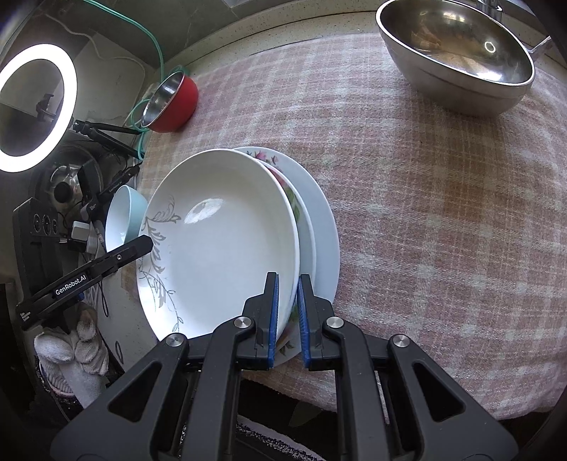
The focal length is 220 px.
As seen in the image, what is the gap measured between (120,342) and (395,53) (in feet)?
2.290

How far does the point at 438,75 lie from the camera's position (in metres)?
0.090

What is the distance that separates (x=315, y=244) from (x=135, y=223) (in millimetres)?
232

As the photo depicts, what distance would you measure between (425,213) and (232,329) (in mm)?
151

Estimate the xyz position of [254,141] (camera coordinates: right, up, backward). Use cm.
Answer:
(-3.3, 8.9, -22.3)

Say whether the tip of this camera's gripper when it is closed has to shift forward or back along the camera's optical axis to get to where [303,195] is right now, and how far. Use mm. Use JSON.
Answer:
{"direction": "forward", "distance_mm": 29}

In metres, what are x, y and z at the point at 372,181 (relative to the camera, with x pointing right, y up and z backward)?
(0.071, 0.035, -0.164)

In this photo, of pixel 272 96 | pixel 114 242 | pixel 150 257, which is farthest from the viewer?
pixel 114 242

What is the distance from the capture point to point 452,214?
0.131 meters

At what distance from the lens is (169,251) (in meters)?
0.203

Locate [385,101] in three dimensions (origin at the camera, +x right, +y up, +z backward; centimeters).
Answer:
(9.4, 11.4, -16.5)

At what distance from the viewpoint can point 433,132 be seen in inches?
5.60

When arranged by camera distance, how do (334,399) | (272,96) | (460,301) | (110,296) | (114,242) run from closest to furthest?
(460,301)
(334,399)
(272,96)
(114,242)
(110,296)

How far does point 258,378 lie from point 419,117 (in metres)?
0.291

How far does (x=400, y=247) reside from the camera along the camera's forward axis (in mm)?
146

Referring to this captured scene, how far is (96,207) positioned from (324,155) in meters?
0.462

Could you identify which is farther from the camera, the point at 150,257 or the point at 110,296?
the point at 110,296

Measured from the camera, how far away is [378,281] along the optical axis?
0.149 m

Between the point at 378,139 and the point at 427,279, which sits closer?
the point at 427,279

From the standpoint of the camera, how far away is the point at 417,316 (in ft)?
0.429

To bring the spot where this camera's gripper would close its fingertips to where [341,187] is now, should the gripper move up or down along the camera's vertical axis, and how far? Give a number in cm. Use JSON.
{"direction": "up", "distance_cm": 6.7}

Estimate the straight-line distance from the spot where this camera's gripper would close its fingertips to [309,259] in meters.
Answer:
0.022

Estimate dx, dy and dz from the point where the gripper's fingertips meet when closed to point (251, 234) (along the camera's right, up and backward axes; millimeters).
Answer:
(-26, 28, -37)

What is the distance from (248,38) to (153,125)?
302 millimetres

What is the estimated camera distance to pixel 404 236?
0.479 ft

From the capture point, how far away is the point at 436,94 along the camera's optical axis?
114 mm

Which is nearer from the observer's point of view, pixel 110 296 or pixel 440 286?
pixel 440 286
